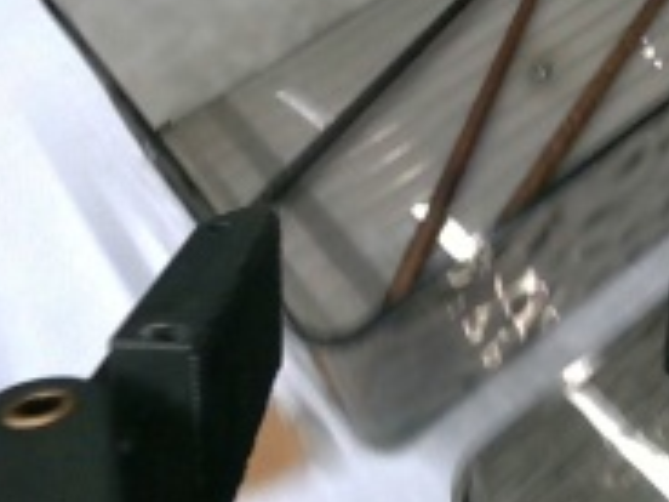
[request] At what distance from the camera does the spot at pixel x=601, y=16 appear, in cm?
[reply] 28.4 cm
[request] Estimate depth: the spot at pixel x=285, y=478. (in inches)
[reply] 8.7 in
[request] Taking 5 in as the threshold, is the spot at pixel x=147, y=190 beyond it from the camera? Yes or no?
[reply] Yes
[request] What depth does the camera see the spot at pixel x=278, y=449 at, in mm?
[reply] 220 mm
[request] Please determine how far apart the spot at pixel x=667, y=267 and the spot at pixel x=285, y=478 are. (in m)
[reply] 0.127 m
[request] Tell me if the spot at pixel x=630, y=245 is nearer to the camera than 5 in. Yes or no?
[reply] No
